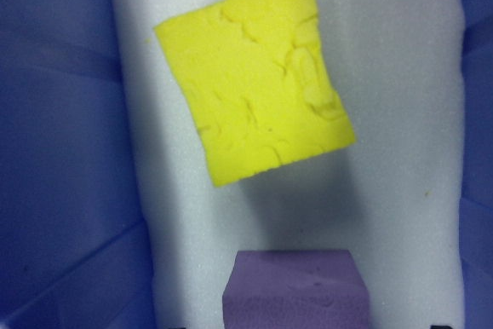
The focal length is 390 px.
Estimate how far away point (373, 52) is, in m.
0.194
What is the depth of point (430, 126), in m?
0.199
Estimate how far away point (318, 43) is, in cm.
13.5
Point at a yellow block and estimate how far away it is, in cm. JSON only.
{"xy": [256, 92], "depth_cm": 14.0}
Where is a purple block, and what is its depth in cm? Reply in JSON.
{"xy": [293, 319], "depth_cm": 15.7}
